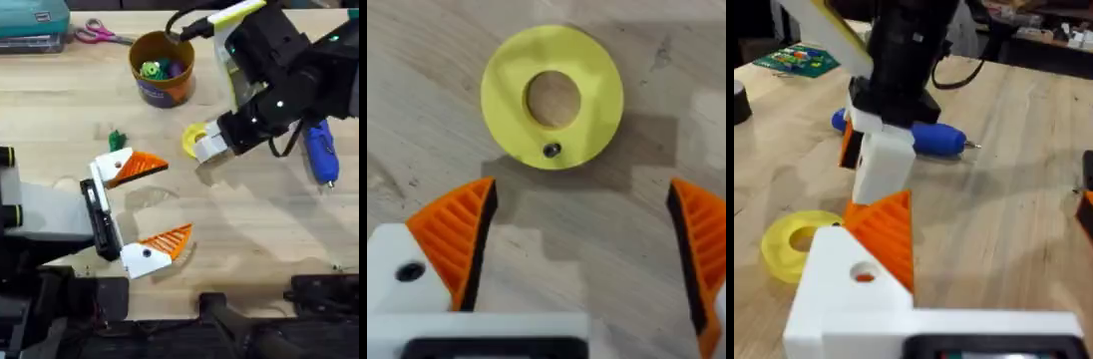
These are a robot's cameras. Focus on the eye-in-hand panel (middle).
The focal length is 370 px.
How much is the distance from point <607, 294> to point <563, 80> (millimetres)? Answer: Just about 165mm.
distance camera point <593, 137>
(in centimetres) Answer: 23.3cm or so.
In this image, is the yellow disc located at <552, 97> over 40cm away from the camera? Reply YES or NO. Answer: NO
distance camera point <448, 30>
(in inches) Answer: Depth: 9.5in.
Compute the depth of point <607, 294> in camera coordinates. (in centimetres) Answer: Somewhere near 28.2cm.
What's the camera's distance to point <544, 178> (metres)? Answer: Looks like 0.261m.
